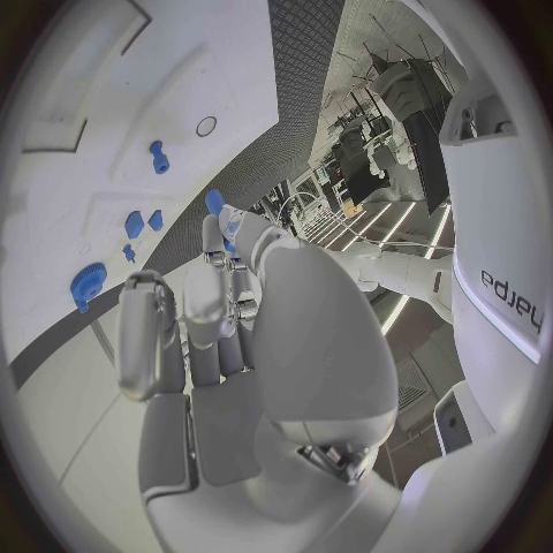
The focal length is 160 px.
Could you estimate how far the point at [168, 211] is from the camera? Roughly is fine.
about 8 inches
Could you estimate how far the point at [219, 112] is from the camera? Roughly is fine.
about 4 inches
Could you estimate how far the point at [148, 142] is from the camera? Roughly is fine.
about 3 inches
Could you estimate how far the point at [247, 175] is from the camera? Roughly is fine.
about 12 inches
Could you estimate how far the point at [408, 274] is from the camera? Roughly is fine.
about 12 inches
